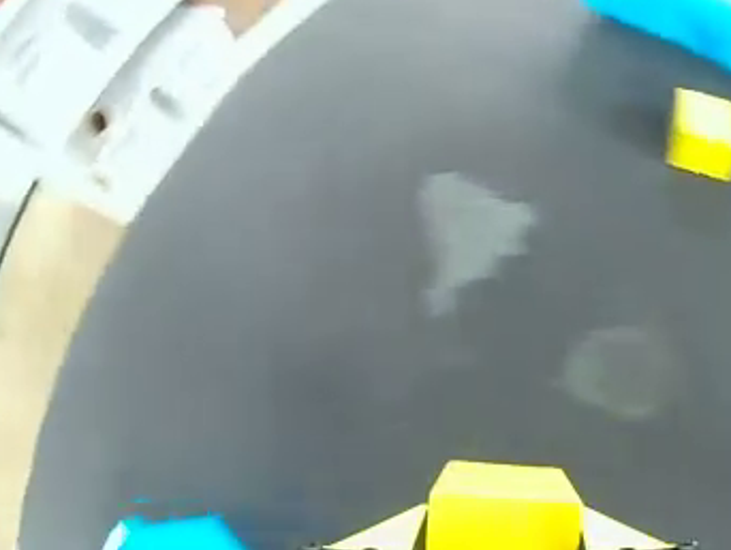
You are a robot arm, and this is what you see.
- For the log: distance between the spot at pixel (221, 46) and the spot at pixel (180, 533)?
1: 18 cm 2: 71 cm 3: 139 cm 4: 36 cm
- 3
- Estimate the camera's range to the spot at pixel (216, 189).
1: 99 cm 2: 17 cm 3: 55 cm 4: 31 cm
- 4
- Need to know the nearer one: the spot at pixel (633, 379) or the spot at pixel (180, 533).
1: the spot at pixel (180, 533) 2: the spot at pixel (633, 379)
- 2
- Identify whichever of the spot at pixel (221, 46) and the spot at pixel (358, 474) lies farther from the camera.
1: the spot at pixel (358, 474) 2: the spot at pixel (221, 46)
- 2
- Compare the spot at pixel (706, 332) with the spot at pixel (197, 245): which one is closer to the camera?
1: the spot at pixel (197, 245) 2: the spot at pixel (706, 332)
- 2
